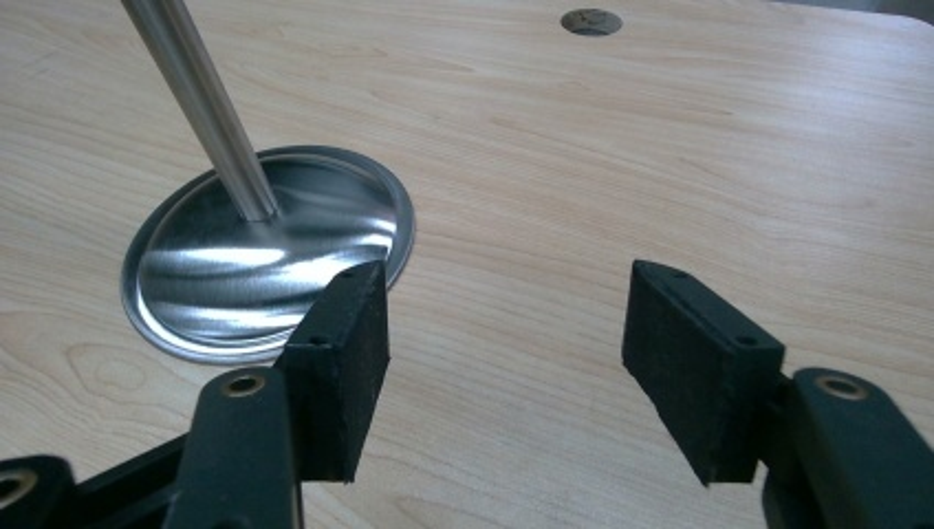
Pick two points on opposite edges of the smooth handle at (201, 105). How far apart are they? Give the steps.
Real span ~ 1.7 cm
Edges: (186, 114), (225, 93)
Span in the image = sqrt((225 - 186)**2 + (114 - 93)**2) = 44 px
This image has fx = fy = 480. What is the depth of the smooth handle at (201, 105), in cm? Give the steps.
Depth = focal length * real span / span in the image = 480 * 1.7 / 44 = 18.5 cm
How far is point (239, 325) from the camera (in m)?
0.213
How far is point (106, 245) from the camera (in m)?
0.251
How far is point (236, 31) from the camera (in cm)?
40.2
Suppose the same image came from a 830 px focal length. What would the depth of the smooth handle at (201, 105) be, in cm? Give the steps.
Depth = focal length * real span / span in the image = 830 * 1.7 / 44 = 32.1 cm
